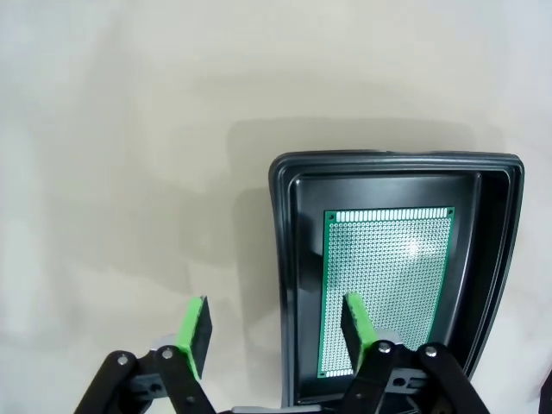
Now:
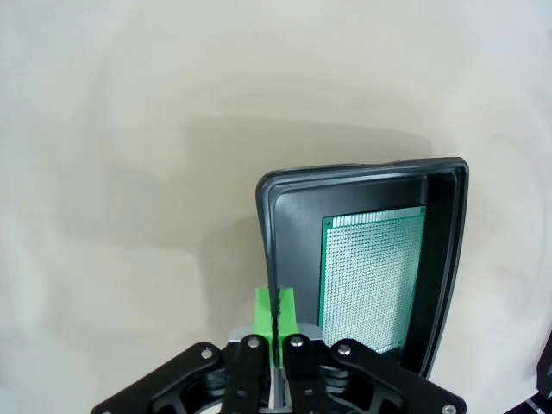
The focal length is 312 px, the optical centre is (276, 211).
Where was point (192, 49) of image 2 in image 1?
[167, 24]
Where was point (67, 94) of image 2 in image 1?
[36, 78]
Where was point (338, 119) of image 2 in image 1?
[336, 108]
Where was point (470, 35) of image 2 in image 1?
[495, 21]
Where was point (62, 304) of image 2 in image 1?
[33, 302]
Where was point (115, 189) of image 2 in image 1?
[80, 182]
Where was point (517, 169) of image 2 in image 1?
[541, 178]
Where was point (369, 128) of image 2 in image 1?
[374, 121]
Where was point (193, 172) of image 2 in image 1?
[163, 165]
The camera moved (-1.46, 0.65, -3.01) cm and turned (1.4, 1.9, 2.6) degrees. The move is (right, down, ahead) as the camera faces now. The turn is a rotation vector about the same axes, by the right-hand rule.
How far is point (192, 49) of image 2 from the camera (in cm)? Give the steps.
Match in image 1: (167, 24)
Lens distortion: too large to triangulate
Estimated depth ≈ 16.3 cm
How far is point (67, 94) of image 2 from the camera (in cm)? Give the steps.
Match in image 1: (36, 78)
Lens distortion: too large to triangulate
Estimated depth ≈ 16.0 cm
